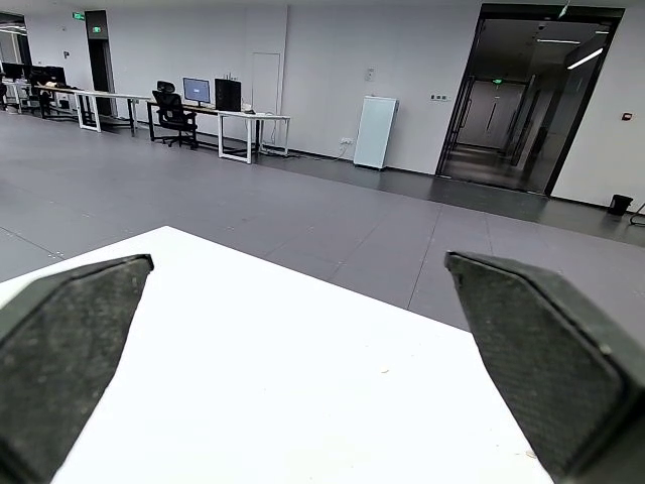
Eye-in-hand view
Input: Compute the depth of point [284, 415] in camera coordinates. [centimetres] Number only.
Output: 28.3
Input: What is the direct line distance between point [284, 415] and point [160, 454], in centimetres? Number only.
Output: 10.2
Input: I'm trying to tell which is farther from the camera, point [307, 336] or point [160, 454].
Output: point [307, 336]
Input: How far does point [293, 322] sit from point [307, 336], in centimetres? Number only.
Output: 3.1
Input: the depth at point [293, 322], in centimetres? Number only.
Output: 40.1
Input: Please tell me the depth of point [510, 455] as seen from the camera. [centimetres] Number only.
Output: 27.3
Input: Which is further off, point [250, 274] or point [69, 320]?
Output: point [250, 274]
